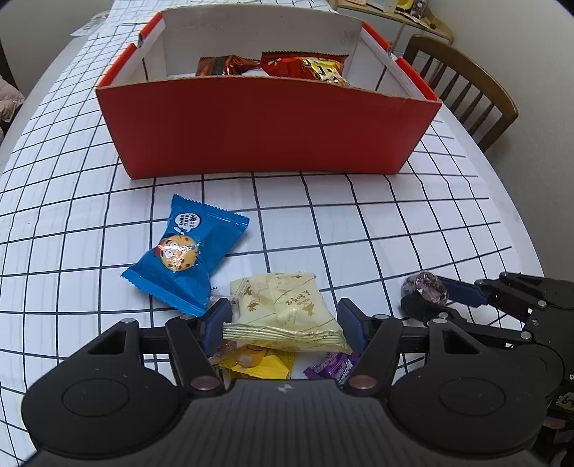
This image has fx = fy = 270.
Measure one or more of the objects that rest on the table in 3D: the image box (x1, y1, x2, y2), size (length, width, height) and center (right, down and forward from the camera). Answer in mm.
blue cookie packet: [121, 195, 249, 316], [83, 67, 35], [-75, 12, 188] mm

